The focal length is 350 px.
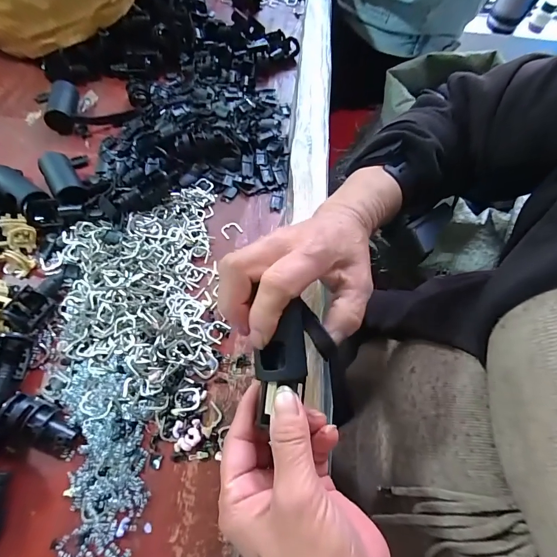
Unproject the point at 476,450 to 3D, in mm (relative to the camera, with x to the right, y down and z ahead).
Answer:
(123, 108, 220)

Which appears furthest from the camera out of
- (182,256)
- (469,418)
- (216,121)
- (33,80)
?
(33,80)

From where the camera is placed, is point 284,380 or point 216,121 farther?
point 216,121

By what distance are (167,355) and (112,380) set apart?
4.4cm

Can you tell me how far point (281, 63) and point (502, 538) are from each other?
0.576m

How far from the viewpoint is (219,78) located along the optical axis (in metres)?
0.474

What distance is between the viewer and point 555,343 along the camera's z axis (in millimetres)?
160

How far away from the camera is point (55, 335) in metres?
0.282

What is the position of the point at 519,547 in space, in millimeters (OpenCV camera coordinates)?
(130, 146, 191)

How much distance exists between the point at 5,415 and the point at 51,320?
0.274 ft

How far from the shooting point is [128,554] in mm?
213

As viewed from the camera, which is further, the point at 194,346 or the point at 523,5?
the point at 523,5

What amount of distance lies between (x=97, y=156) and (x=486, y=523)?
1.590 ft

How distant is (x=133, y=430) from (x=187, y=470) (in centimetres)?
4.9

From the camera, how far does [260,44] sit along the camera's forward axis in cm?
50.8

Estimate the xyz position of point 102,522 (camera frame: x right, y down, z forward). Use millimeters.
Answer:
(-115, 159, 219)

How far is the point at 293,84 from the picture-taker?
494 mm

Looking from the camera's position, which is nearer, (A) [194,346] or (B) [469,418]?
(B) [469,418]

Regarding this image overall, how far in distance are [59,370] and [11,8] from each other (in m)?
0.453

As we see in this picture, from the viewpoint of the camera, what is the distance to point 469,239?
1.651 ft

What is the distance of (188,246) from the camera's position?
335 mm

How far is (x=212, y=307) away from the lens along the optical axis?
12.05 inches

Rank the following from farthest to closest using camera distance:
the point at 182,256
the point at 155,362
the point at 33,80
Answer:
the point at 33,80 > the point at 182,256 > the point at 155,362
